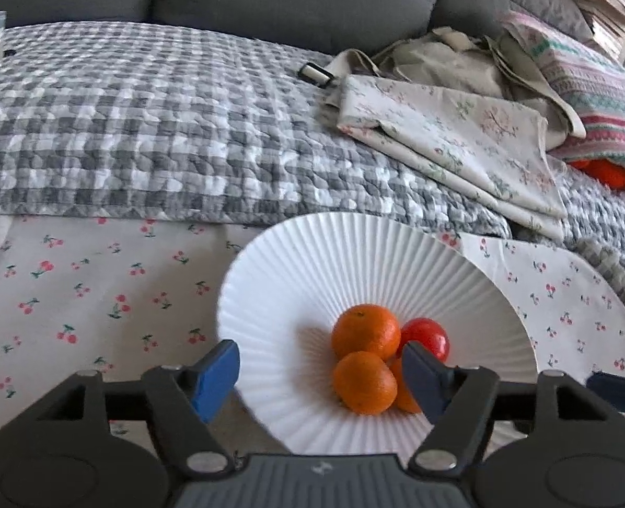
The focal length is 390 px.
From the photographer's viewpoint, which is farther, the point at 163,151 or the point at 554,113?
the point at 554,113

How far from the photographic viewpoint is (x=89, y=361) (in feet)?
0.66

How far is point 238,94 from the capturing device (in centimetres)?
38.4

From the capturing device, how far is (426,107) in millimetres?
496

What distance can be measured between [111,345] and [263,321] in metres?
0.10

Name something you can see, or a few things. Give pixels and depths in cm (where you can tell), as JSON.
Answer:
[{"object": "red tomato", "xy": [428, 336]}, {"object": "grey checked quilt", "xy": [117, 125], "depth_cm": 29.3}, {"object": "white ribbed plate", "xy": [305, 271], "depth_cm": 26.9}]

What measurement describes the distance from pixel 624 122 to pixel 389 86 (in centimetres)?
42.1

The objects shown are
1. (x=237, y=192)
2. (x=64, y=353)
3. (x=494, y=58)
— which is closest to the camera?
(x=64, y=353)

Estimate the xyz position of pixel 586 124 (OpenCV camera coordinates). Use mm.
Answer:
(436, -209, 483)

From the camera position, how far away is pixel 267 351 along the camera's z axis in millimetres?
212

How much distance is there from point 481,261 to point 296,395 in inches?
9.23

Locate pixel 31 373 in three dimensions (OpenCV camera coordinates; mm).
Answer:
(-170, 71, 181)

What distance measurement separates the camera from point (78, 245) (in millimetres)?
262

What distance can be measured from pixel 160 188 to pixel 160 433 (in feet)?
0.84

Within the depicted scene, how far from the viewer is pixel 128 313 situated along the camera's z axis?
0.763 feet

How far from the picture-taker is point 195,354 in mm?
224

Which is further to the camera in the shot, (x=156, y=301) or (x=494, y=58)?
(x=494, y=58)

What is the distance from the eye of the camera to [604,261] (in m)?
0.37
